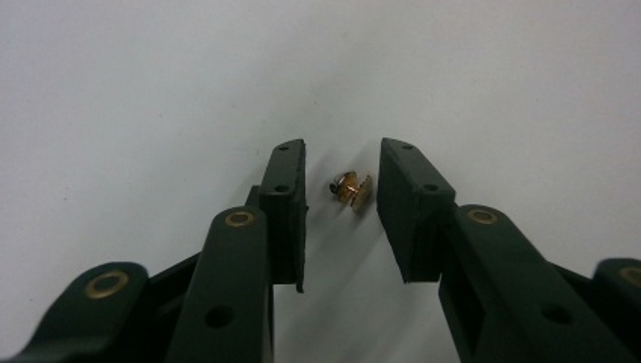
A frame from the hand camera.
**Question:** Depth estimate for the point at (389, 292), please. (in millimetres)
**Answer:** 109 millimetres.

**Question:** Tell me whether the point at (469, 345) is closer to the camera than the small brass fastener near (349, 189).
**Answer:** Yes.

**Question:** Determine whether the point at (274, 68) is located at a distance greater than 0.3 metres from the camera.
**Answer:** No.

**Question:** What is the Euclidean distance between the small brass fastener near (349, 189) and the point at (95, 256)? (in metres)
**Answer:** 0.095 metres.

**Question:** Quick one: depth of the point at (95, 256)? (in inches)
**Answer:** 4.7 inches.

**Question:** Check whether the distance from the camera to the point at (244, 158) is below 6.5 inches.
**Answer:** Yes.

